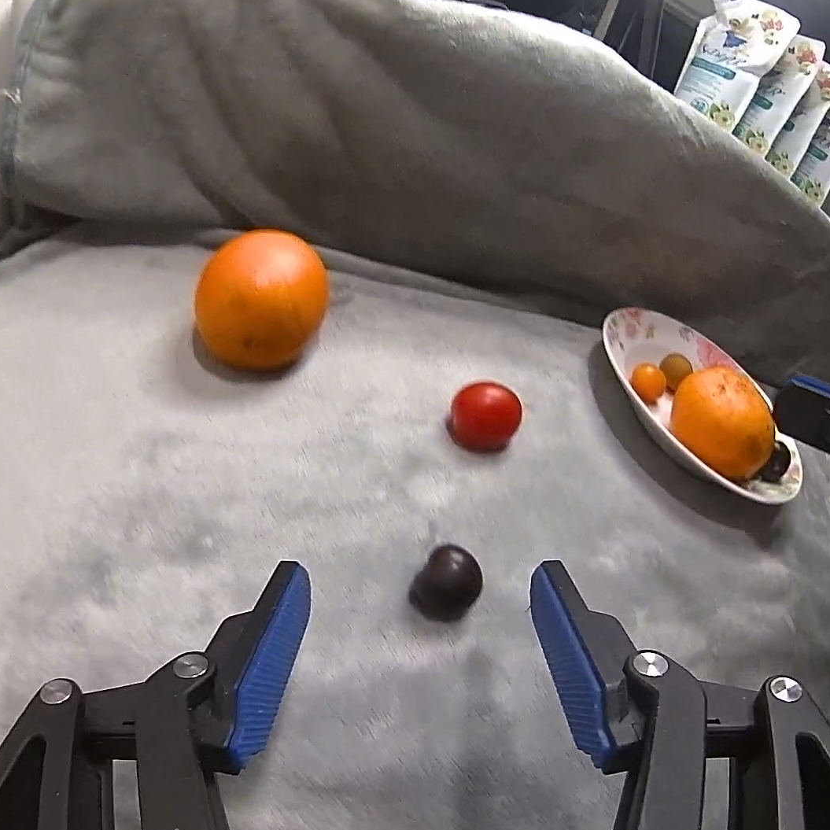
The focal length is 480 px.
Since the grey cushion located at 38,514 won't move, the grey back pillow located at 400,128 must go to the left in the image to meet it.
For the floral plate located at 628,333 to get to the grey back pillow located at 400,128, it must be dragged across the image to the left.
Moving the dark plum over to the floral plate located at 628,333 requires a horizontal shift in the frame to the right.
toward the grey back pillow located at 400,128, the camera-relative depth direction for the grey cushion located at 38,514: farther
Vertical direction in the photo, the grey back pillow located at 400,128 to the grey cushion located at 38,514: down.
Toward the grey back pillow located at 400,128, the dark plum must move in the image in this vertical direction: up.
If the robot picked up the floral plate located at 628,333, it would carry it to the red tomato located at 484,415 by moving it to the left in the frame.
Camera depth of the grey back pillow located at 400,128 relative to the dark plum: farther.
